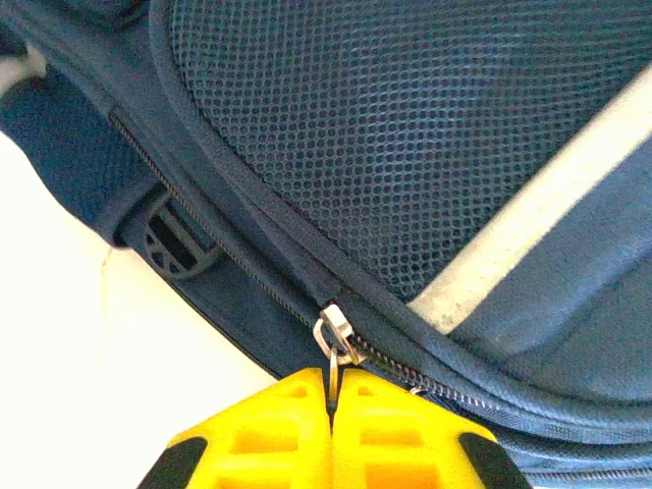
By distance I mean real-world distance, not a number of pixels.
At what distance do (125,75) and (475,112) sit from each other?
105 millimetres

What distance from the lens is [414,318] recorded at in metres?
0.094

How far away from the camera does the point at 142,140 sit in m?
0.121

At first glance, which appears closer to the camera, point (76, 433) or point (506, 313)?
point (506, 313)

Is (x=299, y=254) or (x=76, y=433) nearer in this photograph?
(x=299, y=254)

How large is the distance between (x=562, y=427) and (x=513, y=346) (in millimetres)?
23

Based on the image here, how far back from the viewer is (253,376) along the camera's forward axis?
19.6 centimetres

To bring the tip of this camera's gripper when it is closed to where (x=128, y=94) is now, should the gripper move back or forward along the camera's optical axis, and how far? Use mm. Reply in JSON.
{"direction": "forward", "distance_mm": 29}

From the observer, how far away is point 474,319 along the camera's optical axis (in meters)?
0.097

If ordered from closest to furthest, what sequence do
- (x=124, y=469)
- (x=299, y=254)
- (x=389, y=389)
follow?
(x=389, y=389)
(x=299, y=254)
(x=124, y=469)

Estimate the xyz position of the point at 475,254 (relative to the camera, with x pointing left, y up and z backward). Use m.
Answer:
(-0.037, -0.003, -0.098)

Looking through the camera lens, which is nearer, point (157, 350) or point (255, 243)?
point (255, 243)

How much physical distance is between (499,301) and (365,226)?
0.122ft

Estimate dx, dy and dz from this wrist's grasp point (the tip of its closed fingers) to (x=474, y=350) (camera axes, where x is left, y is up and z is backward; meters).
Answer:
(-0.034, 0.009, -0.003)

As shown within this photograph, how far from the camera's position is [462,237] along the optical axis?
0.324 ft

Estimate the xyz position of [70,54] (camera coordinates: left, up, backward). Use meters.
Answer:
(0.082, 0.061, -0.127)

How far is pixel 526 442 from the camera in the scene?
102 millimetres

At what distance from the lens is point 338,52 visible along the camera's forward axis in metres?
0.109

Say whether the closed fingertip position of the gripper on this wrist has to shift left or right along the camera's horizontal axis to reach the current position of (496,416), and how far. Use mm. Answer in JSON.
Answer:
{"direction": "right", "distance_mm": 40}

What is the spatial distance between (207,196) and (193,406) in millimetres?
125

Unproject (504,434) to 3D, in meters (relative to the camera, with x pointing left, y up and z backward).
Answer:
(-0.046, -0.049, -0.102)

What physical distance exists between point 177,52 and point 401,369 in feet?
0.337

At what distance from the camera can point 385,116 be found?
0.345ft

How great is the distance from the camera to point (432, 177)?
4.05 inches

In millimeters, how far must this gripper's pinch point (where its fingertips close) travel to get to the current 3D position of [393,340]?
19

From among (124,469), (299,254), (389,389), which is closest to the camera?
(389,389)

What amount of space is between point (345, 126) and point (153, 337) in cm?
15.1
